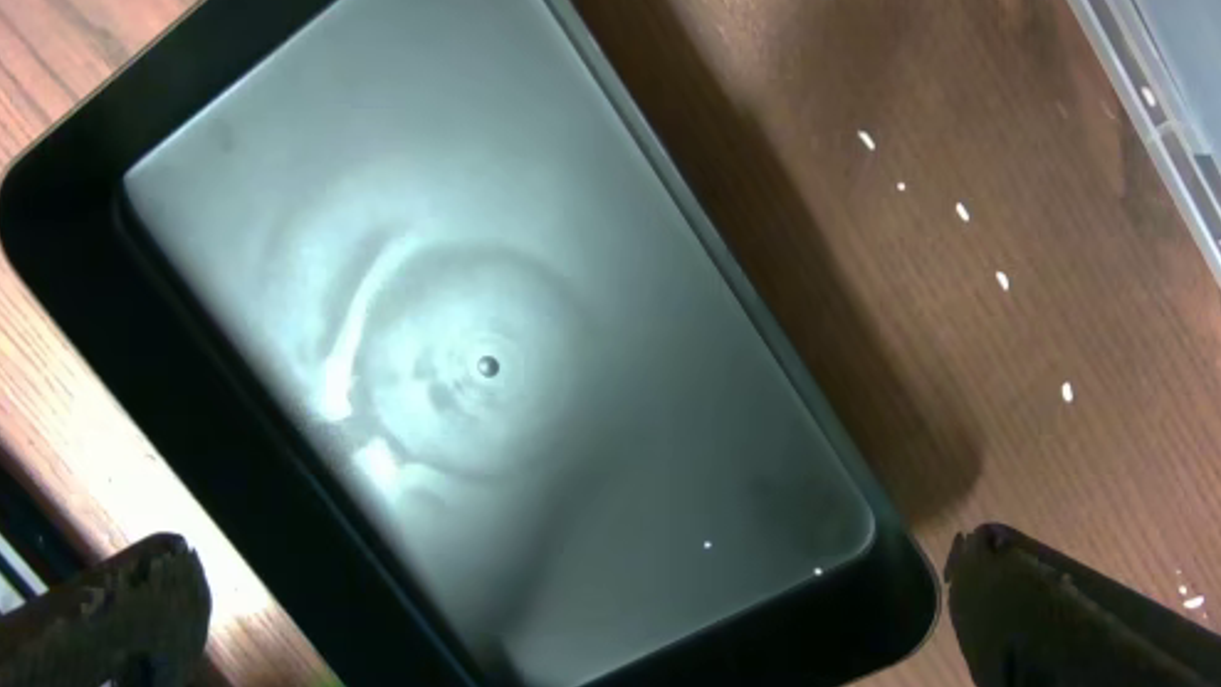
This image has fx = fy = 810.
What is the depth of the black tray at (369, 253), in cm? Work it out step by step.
Physical size ≈ 18.6 cm
Edges: (220, 524), (701, 215)
Apparent size = √((701 − 220)² + (524 − 215)²) = 572 px
Distance = focal length × physical size ÷ apparent size = 810 × 18.6 ÷ 572 = 26.3 cm
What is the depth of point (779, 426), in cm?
26.5
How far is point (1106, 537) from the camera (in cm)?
26.3
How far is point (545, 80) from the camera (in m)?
0.247
